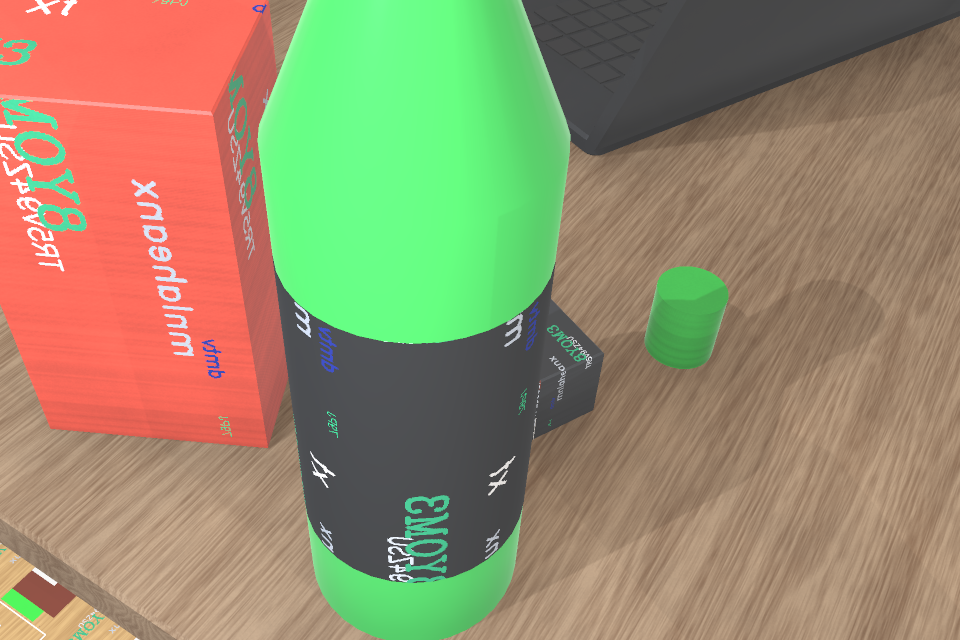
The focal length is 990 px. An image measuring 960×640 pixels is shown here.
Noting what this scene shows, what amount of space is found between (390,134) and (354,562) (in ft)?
0.53

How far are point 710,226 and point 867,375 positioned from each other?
117 mm

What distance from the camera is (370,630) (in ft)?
1.13

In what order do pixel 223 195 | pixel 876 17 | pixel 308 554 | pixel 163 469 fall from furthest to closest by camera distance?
pixel 876 17 > pixel 163 469 > pixel 308 554 > pixel 223 195

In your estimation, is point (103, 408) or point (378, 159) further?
point (103, 408)

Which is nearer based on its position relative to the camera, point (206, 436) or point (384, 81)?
point (384, 81)

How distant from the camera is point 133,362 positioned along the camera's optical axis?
0.37 meters

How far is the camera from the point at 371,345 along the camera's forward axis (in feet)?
0.79

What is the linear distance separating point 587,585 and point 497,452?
0.10m

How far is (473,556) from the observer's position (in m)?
0.32

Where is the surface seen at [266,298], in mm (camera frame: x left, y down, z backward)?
(81, -8, -377)

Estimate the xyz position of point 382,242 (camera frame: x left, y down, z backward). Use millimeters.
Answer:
(22, -17, -218)

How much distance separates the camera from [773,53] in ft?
1.87

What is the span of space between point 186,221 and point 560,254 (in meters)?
0.22

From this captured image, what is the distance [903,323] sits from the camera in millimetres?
473

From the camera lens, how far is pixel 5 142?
30.4 centimetres

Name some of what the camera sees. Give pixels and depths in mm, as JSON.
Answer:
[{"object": "box", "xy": [140, 216], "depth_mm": 321}]

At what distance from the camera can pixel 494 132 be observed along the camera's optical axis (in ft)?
0.70
